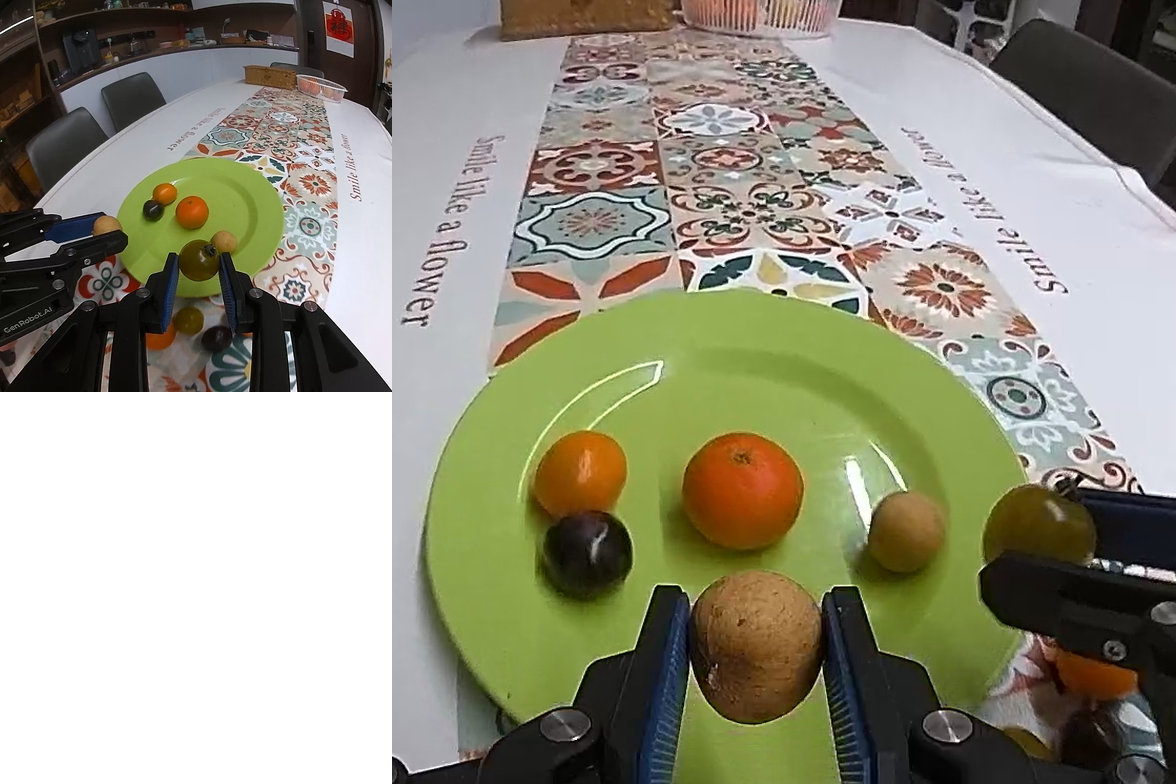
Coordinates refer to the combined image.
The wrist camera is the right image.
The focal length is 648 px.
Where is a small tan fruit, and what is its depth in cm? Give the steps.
Pixel: (905, 529)
Edges: (897, 575), (917, 493)
Apparent size = √((917 - 897)² + (575 - 493)²) = 84 px
True size ≈ 2.8 cm
Distance from the camera = focal length · true size / apparent size = 648 · 2.8 / 84 = 21.6 cm
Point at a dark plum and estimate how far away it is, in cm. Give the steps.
Pixel: (588, 554)
Edges: (587, 511), (587, 602)
Apparent size = 602 - 511 = 91 px
True size ≈ 2.9 cm
Distance from the camera = focal length · true size / apparent size = 648 · 2.9 / 91 = 20.7 cm
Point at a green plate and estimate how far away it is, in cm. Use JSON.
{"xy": [762, 380], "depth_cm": 27.8}
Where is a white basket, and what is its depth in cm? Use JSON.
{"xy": [762, 2], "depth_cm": 72.9}
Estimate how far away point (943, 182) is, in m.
0.462
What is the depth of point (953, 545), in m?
0.219
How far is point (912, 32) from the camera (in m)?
0.937
